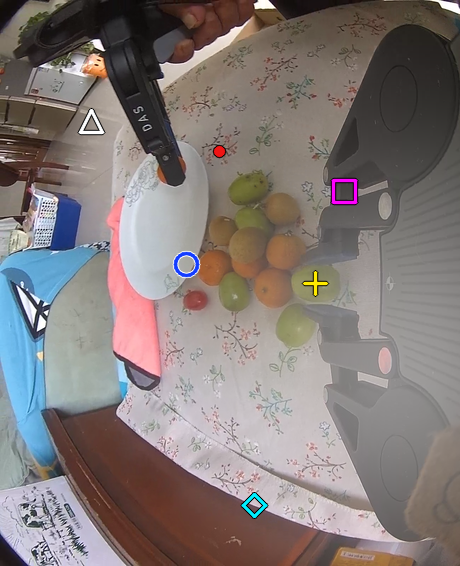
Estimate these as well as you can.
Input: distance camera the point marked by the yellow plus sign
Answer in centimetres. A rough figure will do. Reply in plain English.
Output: The distance from the camera to the point marked by the yellow plus sign comes out to 14 cm.
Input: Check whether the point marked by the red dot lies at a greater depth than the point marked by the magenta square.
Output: Yes.
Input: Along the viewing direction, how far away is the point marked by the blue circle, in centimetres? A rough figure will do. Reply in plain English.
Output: In this image, the depth of the point marked by the blue circle is roughly 27 cm.
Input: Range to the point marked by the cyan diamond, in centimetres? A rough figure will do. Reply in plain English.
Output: The point marked by the cyan diamond sits 21 cm from the camera.
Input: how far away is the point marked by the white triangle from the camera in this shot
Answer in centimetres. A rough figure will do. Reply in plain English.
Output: The point marked by the white triangle has a depth from the camera of 160 cm.
